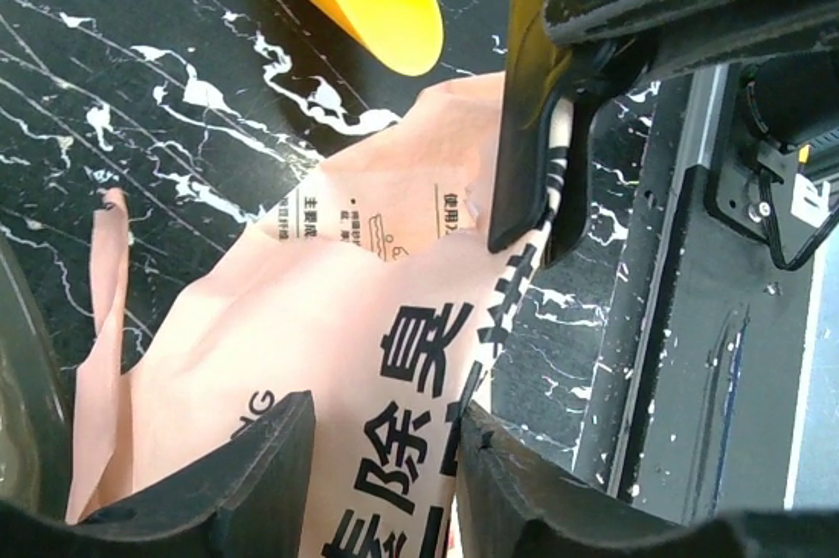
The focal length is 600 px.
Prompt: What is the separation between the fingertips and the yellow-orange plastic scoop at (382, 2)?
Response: roughly 224 millimeters

